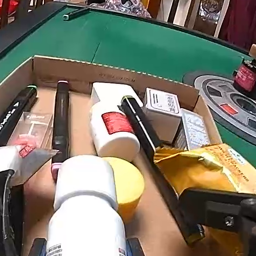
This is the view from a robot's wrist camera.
further back: pixel (x=128, y=62) or pixel (x=239, y=219) ... Pixel (x=128, y=62).
further back: the white bottle at (x=85, y=244) or pixel (x=168, y=76) ... Pixel (x=168, y=76).
further back: pixel (x=191, y=172) or pixel (x=68, y=69) ... Pixel (x=68, y=69).
